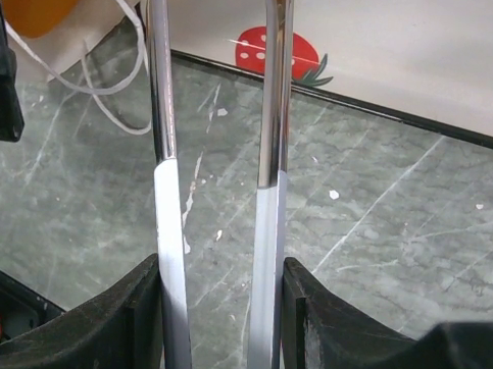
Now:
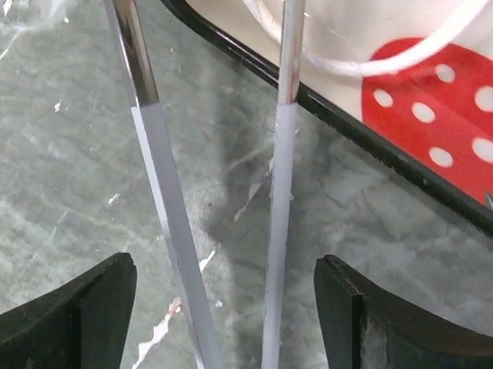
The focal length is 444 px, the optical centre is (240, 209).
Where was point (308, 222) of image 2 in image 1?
[236, 121]
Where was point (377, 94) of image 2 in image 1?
[241, 55]
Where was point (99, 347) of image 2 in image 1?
on the gripper
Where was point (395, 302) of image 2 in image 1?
on the gripper
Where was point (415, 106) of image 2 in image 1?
[257, 54]
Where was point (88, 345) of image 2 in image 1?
on the gripper
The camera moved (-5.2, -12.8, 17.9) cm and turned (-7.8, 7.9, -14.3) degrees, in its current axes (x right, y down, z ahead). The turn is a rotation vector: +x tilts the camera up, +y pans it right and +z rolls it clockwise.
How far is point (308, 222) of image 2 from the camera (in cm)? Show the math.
In image 1: (236, 121)
Lens distortion: small
With the camera's turn undone = (236, 121) rotated by (7.8, -7.9, 14.3) degrees = (204, 50)
Shift in y = 50 − 222 = -172 px
Pixels from centre = 50 − 209 = -159 px
Depth = (focal length × move down − pixels from centre × move ahead) / shift = (444 × (-12.8) − (-159) × 17.9) / (-172) = (-5683.2 − (-2846.1)) / (-172) = -2837.1 / (-172) = 16.5 cm
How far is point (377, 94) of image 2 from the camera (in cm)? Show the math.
In image 1: (241, 55)
Lens distortion: small
With the camera's turn undone = (241, 55) rotated by (7.8, -7.9, 14.3) degrees = (227, -19)
Shift in x = 227 − 377 = -150 px
Pixels from centre = 227 − 240 = -13 px
Depth = (focal length × move right − pixels from centre × move ahead) / shift = (444 × (-5.2) − (-13) × 17.9) / (-150) = (-2308.8 − (-232.7)) / (-150) = -2076.1 / (-150) = 13.8 cm
